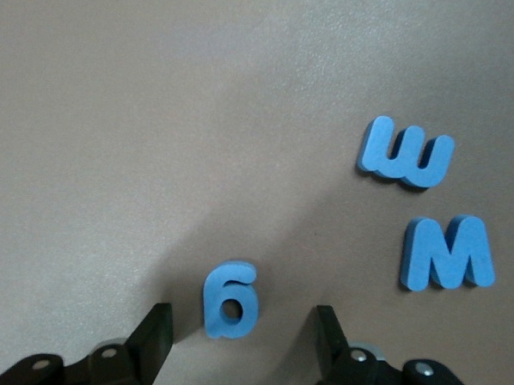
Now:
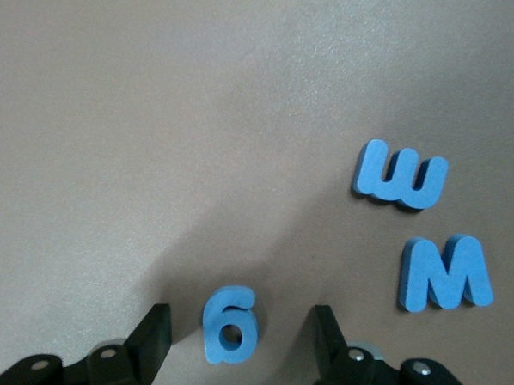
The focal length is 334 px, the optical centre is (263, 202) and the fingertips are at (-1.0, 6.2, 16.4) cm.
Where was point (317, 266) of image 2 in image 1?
[320, 244]
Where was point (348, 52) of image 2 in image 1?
[357, 28]
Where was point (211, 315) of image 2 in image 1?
[211, 291]
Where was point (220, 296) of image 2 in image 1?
[221, 271]
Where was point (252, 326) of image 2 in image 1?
[253, 301]
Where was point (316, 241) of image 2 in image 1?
[319, 218]
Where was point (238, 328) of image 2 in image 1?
[239, 303]
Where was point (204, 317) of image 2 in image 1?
[204, 294]
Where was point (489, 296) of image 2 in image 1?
[491, 277]
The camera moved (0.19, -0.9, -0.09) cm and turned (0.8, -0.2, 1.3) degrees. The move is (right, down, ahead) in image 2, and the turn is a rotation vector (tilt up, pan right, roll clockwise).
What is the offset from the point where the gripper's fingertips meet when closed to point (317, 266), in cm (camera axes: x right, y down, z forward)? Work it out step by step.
In image 1: (320, 244)
Lens distortion: small
With the camera's turn undone = (320, 244) rotated by (-0.8, 0.2, -1.3) degrees = (322, 247)
Shift in y = 247 - 266 = -19 px
Pixels from centre = 247 - 202 = 45 px
Depth = (focal length * move down - pixels from centre * move ahead) / shift = (334 * (-0.9) - 45 * (-0.09)) / (-19) = (-300.6 - (-4.05)) / (-19) = -296.55 / (-19) = 15.6 cm
Right of the camera = (x - centre x) * depth / focal length = (317 - 263) * 15.6 / 334 = 2.5 cm
Down from the camera = (y - centre y) * depth / focal length = (266 - 202) * 15.6 / 334 = 3.0 cm
From the fingertips = (right, down, depth) - fingertips = (2.5, 3.0, 15.6) - (-1.0, 6.2, 16.4) = (3.5, -3.2, -0.8) cm
Is that point where the fingertips would close? no
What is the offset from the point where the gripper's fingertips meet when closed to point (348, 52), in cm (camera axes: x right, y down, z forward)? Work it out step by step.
In image 1: (357, 28)
Lens distortion: small
With the camera's turn undone = (357, 28) rotated by (-0.8, 0.2, -1.3) degrees = (354, 32)
Shift in y = 32 - 52 = -20 px
Pixels from centre = 32 - 202 = -170 px
Depth = (focal length * move down - pixels from centre * move ahead) / shift = (334 * (-0.9) - (-170) * (-0.09)) / (-20) = (-300.6 - 15.3) / (-20) = -315.9 / (-20) = 15.8 cm
Right of the camera = (x - centre x) * depth / focal length = (348 - 263) * 15.8 / 334 = 4.0 cm
Down from the camera = (y - centre y) * depth / focal length = (52 - 202) * 15.8 / 334 = -7.1 cm
From the fingertips = (right, down, depth) - fingertips = (4.0, -7.1, 15.8) - (-1.0, 6.2, 16.4) = (5.0, -13.3, -0.6) cm
Is that point where the fingertips would close? no
